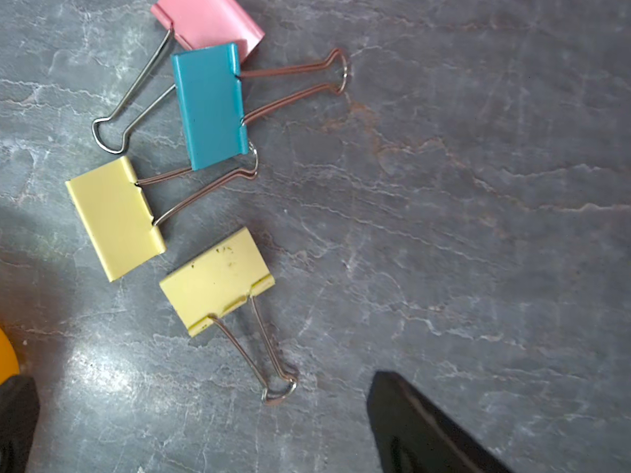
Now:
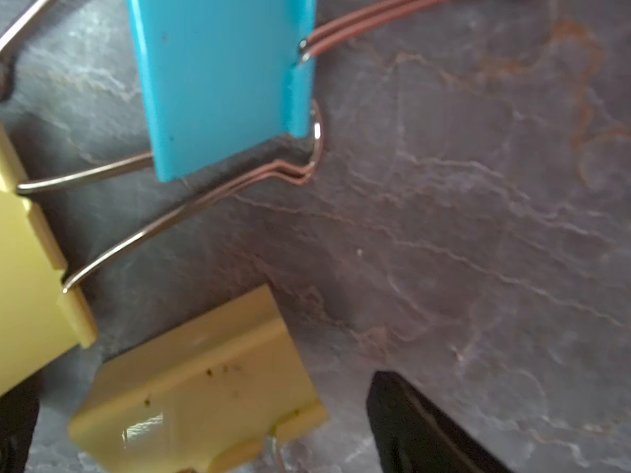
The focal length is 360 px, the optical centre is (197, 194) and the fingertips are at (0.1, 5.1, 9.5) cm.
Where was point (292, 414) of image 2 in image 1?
[258, 281]
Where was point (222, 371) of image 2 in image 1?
[223, 250]
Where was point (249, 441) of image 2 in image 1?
[240, 298]
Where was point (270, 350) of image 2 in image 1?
[244, 245]
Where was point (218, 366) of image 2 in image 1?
[221, 247]
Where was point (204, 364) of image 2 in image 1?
[215, 247]
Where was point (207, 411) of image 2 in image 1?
[219, 275]
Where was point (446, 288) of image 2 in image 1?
[331, 227]
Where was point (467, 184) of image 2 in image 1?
[329, 175]
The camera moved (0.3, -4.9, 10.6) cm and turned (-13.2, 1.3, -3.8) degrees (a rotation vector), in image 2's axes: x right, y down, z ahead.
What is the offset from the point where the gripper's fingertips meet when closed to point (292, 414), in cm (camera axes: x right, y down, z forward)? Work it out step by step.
In image 1: (258, 281)
Lens distortion: small
Corrected for the turn = (258, 281) rotated by (13.2, -1.3, 3.8) degrees = (245, 200)
Shift in y = 200 - 414 = -214 px
Pixels from centre = 200 - 194 = 6 px
Depth = (focal length * move down - pixels from centre * move ahead) / shift = (360 * (-4.9) - 6 * 10.6) / (-214) = (-1764 - 63.6) / (-214) = -1827.6 / (-214) = 8.5 cm
Right of the camera ≈ 2.2 cm
Down from the camera ≈ 4.9 cm
From the fingertips = (right, down, depth) - fingertips = (2.2, 4.9, 8.5) - (0.1, 5.1, 9.5) = (2.1, -0.2, -1.0) cm
Between the fingers? maybe
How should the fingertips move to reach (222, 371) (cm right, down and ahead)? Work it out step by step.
In image 1: (223, 250)
Lens distortion: small
Corrected for the turn = (223, 250) rotated by (13.2, -1.3, 3.8) degrees = (214, 168)
Shift in y = 168 - 371 = -203 px
Pixels from centre = 168 - 194 = -26 px
Depth = (focal length * move down - pixels from centre * move ahead) / shift = (360 * (-4.9) - (-26) * 10.6) / (-203) = (-1764 - (-275.6)) / (-203) = -1488.4 / (-203) = 7.3 cm
Right of the camera ≈ 0.5 cm
Down from the camera ≈ 3.4 cm
From the fingertips = (right, down, depth) - fingertips = (0.5, 3.4, 7.3) - (0.1, 5.1, 9.5) = (0.4, -1.7, -2.2) cm
Between the fingers? no
